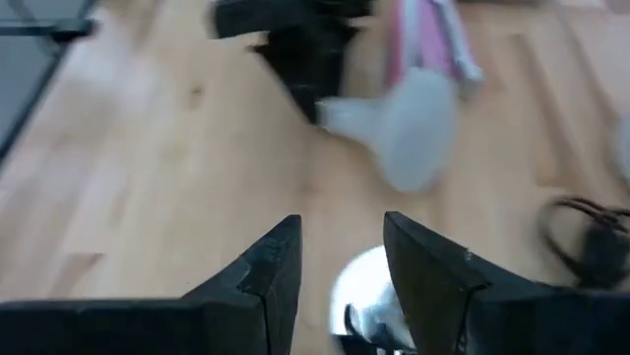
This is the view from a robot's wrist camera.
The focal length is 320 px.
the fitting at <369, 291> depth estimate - 23.0 centimeters
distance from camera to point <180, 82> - 34.7 centimeters
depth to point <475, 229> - 24.5 centimeters
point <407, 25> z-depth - 31.2 centimeters
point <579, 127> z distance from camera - 27.8 centimeters
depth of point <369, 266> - 23.8 centimeters
